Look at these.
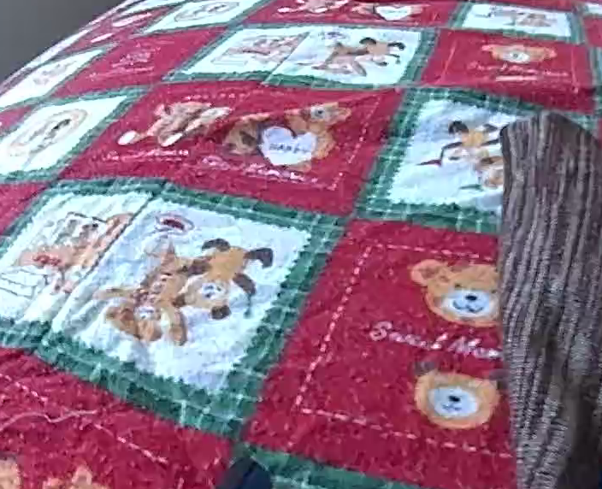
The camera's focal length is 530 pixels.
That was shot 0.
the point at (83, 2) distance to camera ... 131.0 cm
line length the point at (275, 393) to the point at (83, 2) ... 153.6 cm
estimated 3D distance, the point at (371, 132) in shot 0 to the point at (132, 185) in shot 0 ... 10.7 cm
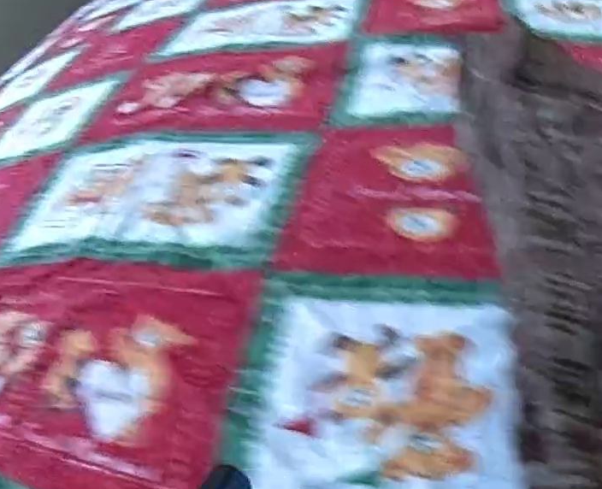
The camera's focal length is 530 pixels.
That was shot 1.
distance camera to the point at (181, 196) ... 22.7 cm
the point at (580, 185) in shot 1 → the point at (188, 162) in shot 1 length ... 17.2 cm
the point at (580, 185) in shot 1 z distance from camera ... 16.5 cm
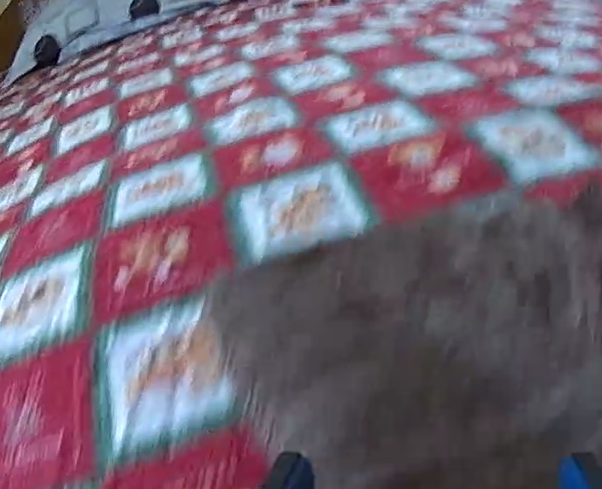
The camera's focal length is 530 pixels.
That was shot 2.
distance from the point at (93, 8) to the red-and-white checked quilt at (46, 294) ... 112.5 cm
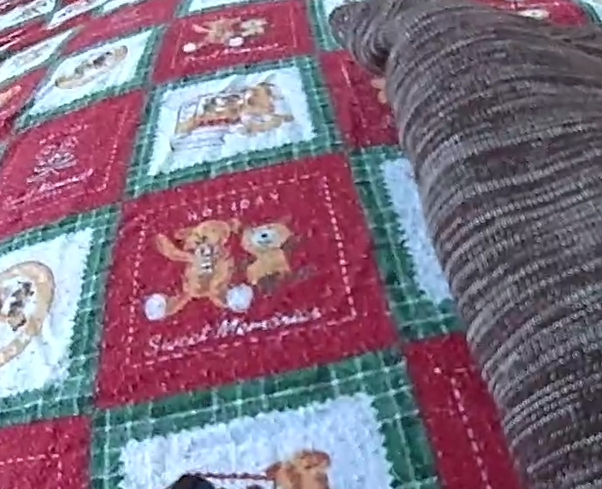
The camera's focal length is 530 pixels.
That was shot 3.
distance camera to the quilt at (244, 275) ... 17.3 cm
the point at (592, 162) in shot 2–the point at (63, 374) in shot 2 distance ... 38.0 cm
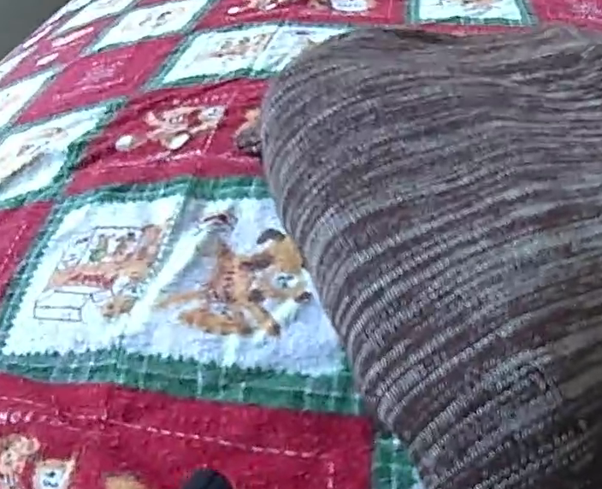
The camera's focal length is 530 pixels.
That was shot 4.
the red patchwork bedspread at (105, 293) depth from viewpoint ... 18.3 cm
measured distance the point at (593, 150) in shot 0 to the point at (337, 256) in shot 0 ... 9.8 cm
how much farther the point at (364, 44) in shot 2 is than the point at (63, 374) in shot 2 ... 40.2 cm
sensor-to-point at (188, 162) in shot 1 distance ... 24.6 cm
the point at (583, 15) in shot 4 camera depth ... 32.7 cm
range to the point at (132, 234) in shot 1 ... 21.4 cm
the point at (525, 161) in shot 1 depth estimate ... 17.9 cm
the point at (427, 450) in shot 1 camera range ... 12.3 cm
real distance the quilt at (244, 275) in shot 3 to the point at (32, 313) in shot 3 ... 8.6 cm
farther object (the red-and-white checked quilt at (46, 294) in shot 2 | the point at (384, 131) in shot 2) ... the point at (384, 131) in shot 2
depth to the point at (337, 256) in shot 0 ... 17.4 cm
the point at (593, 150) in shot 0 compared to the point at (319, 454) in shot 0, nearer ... the point at (319, 454) in shot 0
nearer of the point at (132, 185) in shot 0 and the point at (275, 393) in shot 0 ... the point at (275, 393) in shot 0
